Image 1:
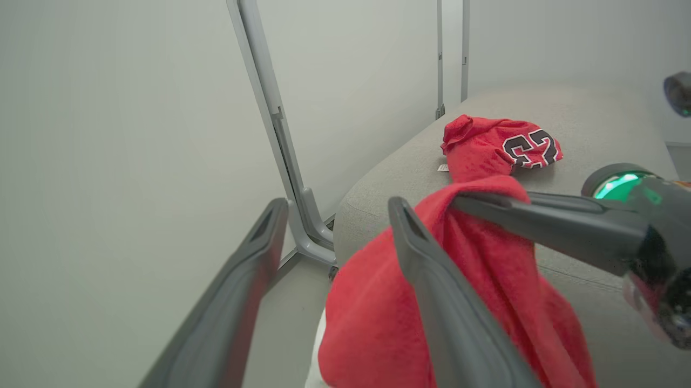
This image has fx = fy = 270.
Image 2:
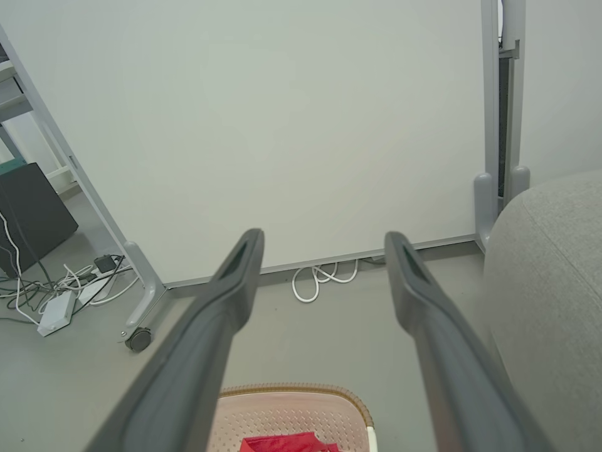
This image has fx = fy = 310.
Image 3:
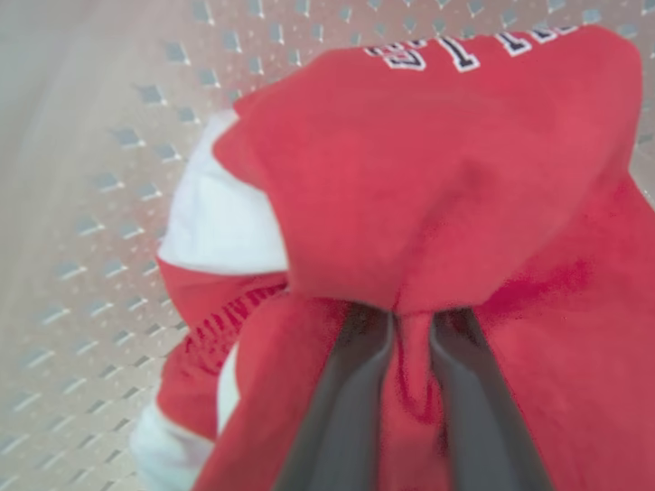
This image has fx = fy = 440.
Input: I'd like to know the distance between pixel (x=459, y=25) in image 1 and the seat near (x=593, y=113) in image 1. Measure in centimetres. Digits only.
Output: 89
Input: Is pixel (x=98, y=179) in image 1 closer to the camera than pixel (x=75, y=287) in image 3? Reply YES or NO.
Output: NO
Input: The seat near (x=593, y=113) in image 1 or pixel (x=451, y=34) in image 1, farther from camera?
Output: pixel (x=451, y=34) in image 1
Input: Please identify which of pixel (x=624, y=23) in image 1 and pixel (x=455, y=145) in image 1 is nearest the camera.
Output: pixel (x=455, y=145) in image 1
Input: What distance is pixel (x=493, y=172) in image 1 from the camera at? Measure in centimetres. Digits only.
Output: 40
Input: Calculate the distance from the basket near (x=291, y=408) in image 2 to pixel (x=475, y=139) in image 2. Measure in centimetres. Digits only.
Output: 64
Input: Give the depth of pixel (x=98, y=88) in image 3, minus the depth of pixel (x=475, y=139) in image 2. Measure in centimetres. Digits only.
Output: -51
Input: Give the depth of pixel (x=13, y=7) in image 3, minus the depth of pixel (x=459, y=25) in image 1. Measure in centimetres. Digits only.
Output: -118
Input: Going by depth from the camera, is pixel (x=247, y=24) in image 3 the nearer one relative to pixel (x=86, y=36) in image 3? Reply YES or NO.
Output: NO
